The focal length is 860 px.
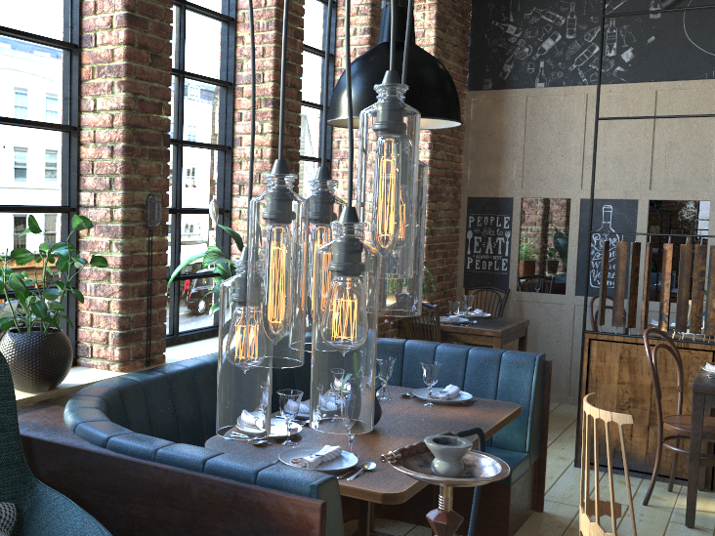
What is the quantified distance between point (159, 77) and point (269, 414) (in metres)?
2.71

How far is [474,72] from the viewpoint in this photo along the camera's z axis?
7.42 metres

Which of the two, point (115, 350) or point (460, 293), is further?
point (460, 293)

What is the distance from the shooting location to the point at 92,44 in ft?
11.4

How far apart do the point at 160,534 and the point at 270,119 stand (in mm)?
2638

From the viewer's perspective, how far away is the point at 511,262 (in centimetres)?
734

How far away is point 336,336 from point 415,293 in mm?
257

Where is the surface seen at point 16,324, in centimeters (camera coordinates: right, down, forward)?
(-126, 21, 305)

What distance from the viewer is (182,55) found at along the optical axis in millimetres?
4201

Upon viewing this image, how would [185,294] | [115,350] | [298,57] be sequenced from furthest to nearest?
1. [298,57]
2. [185,294]
3. [115,350]

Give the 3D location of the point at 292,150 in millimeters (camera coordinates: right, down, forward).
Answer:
(-360, -646, 4752)

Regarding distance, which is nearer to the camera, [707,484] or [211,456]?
[211,456]

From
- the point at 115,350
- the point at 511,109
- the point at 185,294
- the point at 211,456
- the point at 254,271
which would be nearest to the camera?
the point at 254,271

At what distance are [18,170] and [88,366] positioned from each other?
2.91 ft

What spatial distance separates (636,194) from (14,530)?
18.5ft

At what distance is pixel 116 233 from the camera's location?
11.4ft

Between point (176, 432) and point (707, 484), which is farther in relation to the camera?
point (707, 484)

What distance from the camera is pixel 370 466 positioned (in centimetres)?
293

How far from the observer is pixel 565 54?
7.12m

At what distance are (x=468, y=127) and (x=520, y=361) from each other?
341 centimetres

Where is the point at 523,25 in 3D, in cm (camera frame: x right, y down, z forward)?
(131, -195, 724)

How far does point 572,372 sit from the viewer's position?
23.6ft

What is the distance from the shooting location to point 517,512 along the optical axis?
14.0 feet
